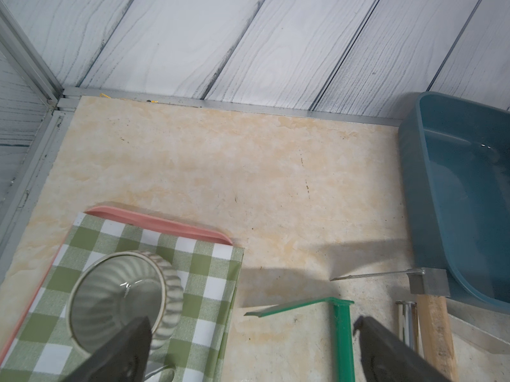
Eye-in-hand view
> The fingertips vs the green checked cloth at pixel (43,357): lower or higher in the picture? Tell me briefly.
In the picture, the fingertips appear higher than the green checked cloth at pixel (43,357).
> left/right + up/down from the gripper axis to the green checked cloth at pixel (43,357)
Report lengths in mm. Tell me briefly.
Go 214 mm to the left and 149 mm down.
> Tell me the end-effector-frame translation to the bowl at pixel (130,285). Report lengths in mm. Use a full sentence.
It's 142 mm to the left, 116 mm down and 127 mm forward.
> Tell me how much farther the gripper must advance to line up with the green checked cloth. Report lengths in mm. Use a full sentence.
The green checked cloth lies ahead of the gripper tips, along the gripper axis, by 68 mm.
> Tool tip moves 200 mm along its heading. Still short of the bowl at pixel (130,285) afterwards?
No.
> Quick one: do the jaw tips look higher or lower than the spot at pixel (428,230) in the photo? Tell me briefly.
In the photo, the jaw tips appear lower than the spot at pixel (428,230).
